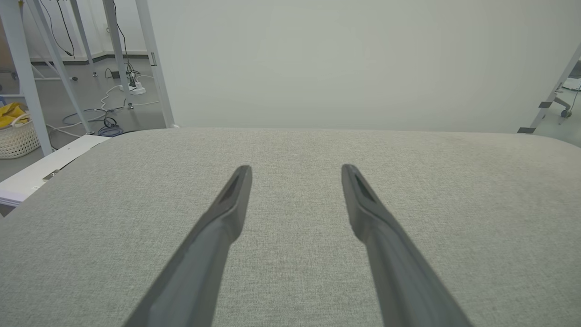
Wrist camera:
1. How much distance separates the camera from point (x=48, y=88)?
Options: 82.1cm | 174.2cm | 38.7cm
174.2cm
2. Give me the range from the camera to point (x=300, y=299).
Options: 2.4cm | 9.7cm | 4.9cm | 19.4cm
19.4cm
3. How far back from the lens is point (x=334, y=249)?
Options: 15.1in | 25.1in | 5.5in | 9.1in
9.1in
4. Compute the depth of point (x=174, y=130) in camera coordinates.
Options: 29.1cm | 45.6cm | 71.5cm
45.6cm
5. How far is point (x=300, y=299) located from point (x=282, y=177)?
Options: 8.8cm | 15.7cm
15.7cm
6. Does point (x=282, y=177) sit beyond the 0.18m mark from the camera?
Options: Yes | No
Yes
